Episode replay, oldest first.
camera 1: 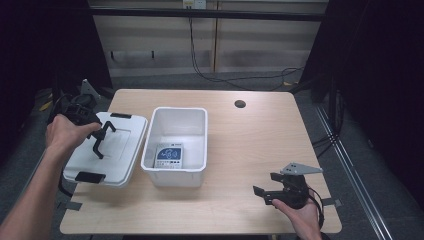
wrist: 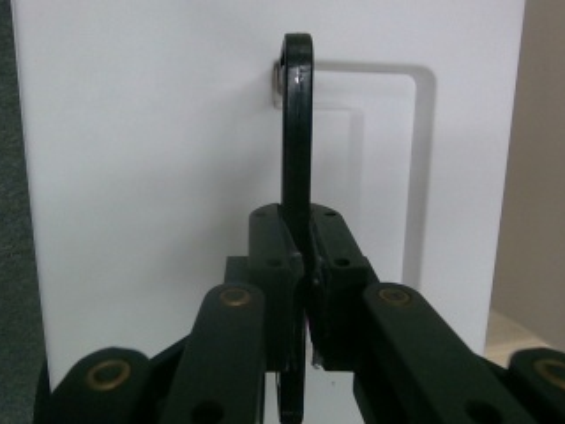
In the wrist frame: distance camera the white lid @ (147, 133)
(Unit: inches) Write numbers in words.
Six inches

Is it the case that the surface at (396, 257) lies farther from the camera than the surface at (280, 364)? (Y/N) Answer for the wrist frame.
Y

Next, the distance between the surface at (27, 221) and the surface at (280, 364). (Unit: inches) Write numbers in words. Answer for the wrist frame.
Thirty-six inches

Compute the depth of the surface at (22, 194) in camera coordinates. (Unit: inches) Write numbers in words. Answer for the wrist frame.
Thirty-one inches

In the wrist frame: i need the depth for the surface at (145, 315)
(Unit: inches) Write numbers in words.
Seven inches

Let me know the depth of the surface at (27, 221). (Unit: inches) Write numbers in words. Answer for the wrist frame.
Thirty-one inches

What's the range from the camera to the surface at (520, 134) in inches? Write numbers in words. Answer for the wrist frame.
Eight inches

